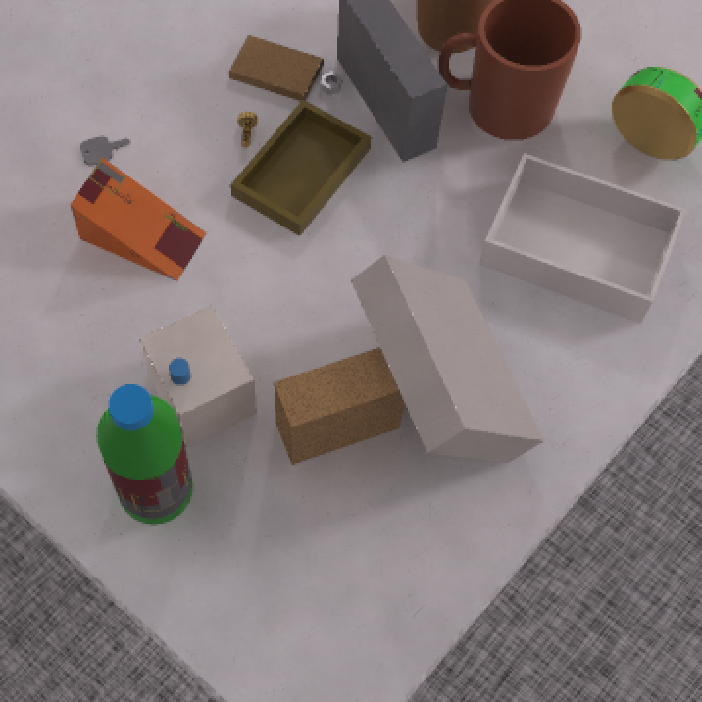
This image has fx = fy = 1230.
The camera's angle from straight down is 26°.
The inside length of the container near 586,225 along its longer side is 141 mm.
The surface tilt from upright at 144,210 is 61°.
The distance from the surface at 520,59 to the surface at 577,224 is 177 mm.
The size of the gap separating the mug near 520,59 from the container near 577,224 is 41 mm.
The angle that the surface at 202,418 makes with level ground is 90°.
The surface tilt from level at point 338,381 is 0°.
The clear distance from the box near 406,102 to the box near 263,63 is 16 mm.
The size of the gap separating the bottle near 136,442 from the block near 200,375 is 12 mm.
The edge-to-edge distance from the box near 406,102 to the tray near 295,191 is 20 mm.
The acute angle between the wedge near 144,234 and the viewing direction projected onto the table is 70°.
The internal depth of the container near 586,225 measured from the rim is 36 mm.
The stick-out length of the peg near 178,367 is 17 mm.
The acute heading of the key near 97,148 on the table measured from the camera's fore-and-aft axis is 66°.
